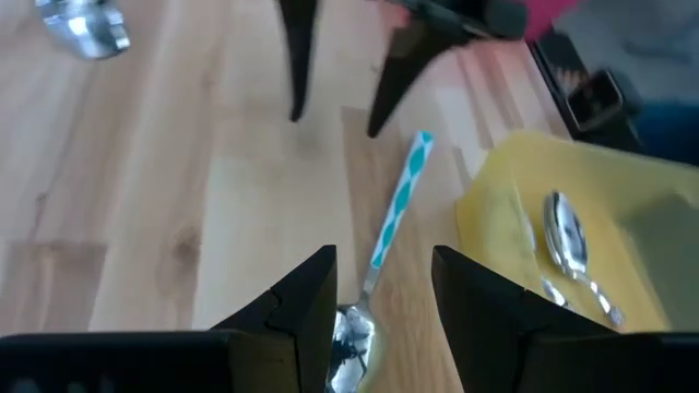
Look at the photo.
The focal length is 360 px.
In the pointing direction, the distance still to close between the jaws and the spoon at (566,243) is 13 centimetres.
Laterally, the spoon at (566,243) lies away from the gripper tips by 14 centimetres to the right.
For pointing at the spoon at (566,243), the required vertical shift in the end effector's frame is down.
